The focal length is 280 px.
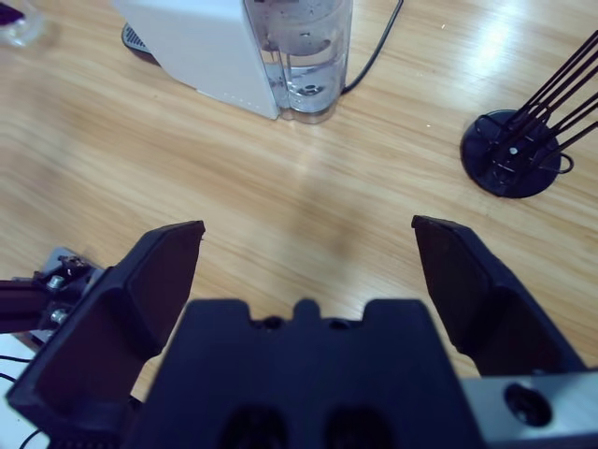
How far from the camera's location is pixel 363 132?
353mm

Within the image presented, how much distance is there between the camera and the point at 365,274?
32.0 centimetres

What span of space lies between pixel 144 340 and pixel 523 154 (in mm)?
401

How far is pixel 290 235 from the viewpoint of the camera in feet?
1.109

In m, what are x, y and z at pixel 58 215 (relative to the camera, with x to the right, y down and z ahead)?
(-0.340, -0.029, 0.375)

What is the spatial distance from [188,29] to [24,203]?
34.6 cm

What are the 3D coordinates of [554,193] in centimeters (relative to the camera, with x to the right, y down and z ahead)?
(28.7, -5.1, 31.6)

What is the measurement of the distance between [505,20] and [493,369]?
486mm

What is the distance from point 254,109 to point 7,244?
39.4 cm

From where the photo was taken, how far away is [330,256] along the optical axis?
0.328m

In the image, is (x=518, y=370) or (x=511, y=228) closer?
(x=518, y=370)

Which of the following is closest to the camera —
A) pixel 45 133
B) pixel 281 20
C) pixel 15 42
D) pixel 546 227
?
pixel 281 20

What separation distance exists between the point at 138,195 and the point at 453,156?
405 millimetres

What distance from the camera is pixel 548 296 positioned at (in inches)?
11.68

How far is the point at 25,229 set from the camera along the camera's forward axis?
1.237ft

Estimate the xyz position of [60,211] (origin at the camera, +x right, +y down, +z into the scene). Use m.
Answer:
(-0.338, -0.035, 0.376)

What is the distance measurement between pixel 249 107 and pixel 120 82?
0.213 metres

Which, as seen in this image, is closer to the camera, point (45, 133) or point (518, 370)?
point (518, 370)

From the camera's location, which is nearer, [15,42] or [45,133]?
[45,133]

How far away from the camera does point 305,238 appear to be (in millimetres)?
336

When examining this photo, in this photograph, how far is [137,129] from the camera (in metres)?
0.387

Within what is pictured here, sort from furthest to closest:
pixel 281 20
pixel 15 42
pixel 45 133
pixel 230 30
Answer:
pixel 15 42, pixel 45 133, pixel 230 30, pixel 281 20

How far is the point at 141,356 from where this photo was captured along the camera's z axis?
8.4 centimetres
